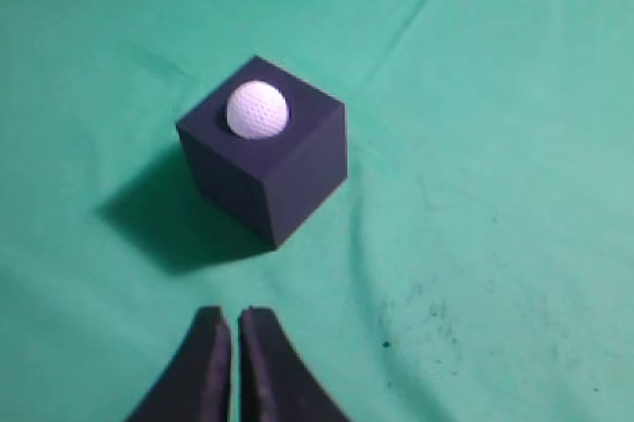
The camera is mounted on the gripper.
Prompt: For a two-finger grasp, how wide is the ball, in inches?
Response: 1.5 inches

Prompt: Looking at the cube, how wide is it, in inches?
Response: 4.3 inches

Prompt: How far away does the ball sit from the point where this was shot, in inches?
Response: 16.2 inches

